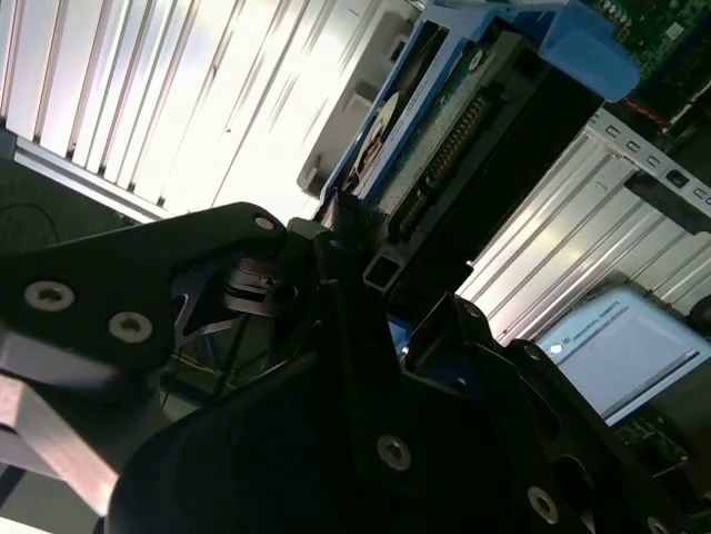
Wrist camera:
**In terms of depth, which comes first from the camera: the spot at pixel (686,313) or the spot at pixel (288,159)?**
Pretty sure it's the spot at pixel (288,159).

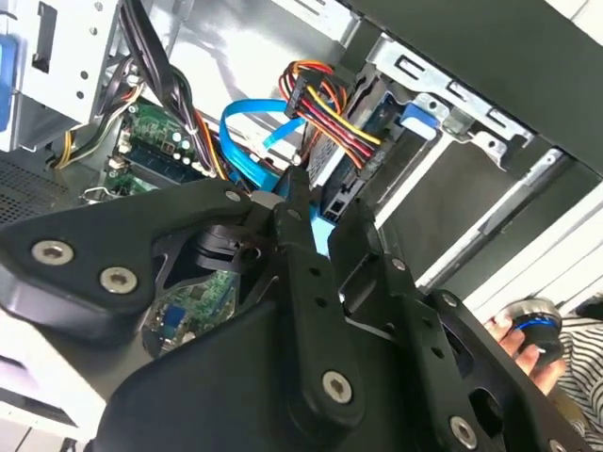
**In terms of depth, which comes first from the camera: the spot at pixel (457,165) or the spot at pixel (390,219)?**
Pretty sure it's the spot at pixel (457,165).

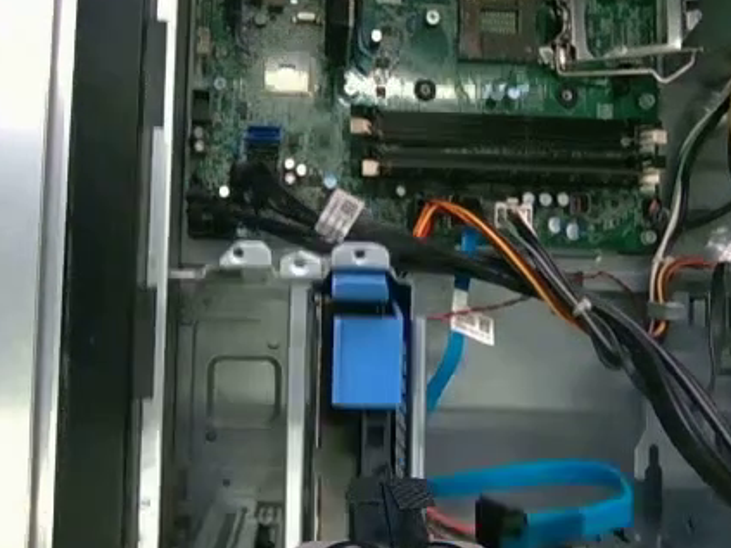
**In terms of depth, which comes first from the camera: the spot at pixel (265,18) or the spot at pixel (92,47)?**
Pretty sure it's the spot at pixel (92,47).

